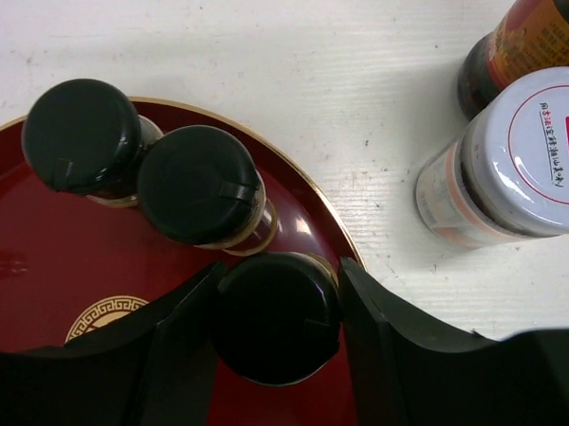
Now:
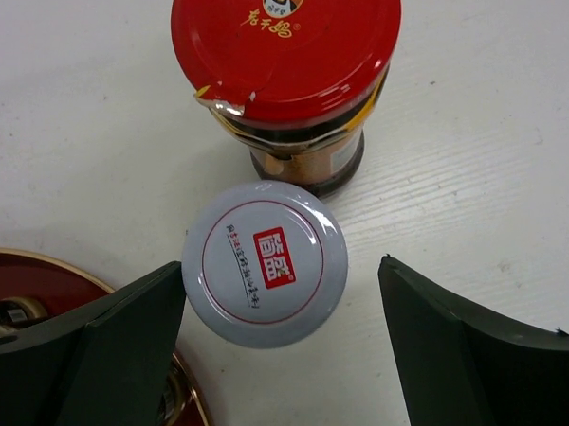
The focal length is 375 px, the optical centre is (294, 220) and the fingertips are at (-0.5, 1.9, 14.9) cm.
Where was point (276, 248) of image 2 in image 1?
out of view
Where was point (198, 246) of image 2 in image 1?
[507, 116]
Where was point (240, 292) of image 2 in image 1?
[544, 169]
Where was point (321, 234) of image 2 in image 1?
out of view
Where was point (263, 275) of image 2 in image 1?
out of view
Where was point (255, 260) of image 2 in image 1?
[564, 142]
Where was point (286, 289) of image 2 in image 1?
out of view
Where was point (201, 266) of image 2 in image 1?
[507, 135]
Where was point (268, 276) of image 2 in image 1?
out of view
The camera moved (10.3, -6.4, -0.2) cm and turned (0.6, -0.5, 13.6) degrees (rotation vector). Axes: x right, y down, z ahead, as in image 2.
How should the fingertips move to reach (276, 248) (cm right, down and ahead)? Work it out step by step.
Match in image 1: out of view, so can't triangulate
Depth: about 13.4 cm
Right of the camera = (x - centre x) * depth / focal length = (276 - 294) * 13.4 / 375 = -0.6 cm
Down from the camera = (y - centre y) * depth / focal length = (248 - 220) * 13.4 / 375 = 1.0 cm
Offset = (right, down, depth) - fingertips = (-0.6, 1.0, 13.4) - (-0.5, 1.9, 14.9) = (-0.1, -0.9, -1.5) cm
If I closed now, would that point be between the fingertips? maybe
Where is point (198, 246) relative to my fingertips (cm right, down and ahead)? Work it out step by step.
Match in image 1: (507, 116)
Lens distortion: small
With the camera's turn undone = (507, 116) rotated by (-0.6, 0.5, -13.6) degrees = (480, 72)
Shift in x = 480 - 198 = 282 px
Pixels from centre = 480 - 294 = 186 px
Depth = (focal length * move right - pixels from centre * move ahead) / shift = (375 * 10.3 - 186 * (-0.2)) / 282 = (3862.5 - (-37.2)) / 282 = 3899.7 / 282 = 13.8 cm
Right of the camera = (x - centre x) * depth / focal length = (198 - 294) * 13.8 / 375 = -3.5 cm
Down from the camera = (y - centre y) * depth / focal length = (246 - 220) * 13.8 / 375 = 1.0 cm
Offset = (right, down, depth) - fingertips = (-3.5, 1.0, 13.8) - (-0.5, 1.9, 14.9) = (-3.0, -0.9, -1.1) cm
If I closed now, would that point be between the fingertips? maybe
